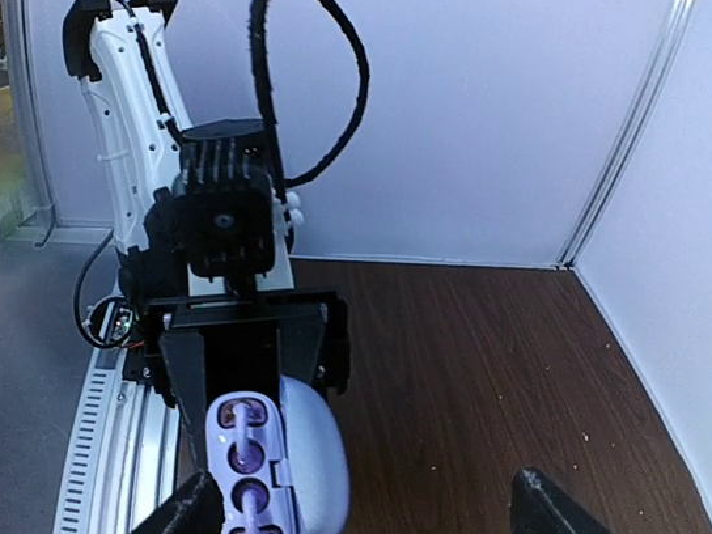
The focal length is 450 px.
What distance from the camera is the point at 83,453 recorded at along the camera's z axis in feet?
1.307

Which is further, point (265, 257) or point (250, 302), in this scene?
point (250, 302)

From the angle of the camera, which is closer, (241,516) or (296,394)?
(241,516)

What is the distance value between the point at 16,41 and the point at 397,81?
0.562m

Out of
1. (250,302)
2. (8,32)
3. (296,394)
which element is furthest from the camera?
(8,32)

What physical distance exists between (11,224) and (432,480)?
772 mm

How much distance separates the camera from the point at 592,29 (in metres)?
0.572

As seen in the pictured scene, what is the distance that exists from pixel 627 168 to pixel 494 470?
605mm

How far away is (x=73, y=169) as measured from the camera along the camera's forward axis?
0.602 metres

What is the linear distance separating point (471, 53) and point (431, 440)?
53.5cm

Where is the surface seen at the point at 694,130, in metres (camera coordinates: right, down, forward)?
(0.557, -0.223, 0.558)

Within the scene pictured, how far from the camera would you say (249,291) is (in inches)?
7.96

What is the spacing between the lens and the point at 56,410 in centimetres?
42.6

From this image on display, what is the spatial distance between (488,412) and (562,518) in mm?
518

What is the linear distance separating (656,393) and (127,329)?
2.693 ft

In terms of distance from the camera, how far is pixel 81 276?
55.0 cm

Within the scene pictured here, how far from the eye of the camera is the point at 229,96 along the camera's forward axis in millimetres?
577

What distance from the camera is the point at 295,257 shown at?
714mm

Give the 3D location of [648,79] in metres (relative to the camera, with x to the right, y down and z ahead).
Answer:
(0.524, -0.335, 0.626)

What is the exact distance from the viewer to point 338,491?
0.126m

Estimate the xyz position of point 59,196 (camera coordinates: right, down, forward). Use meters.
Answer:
(-0.498, -0.116, 0.626)

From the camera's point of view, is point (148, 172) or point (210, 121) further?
point (210, 121)

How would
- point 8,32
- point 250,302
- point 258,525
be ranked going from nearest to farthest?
point 258,525, point 250,302, point 8,32
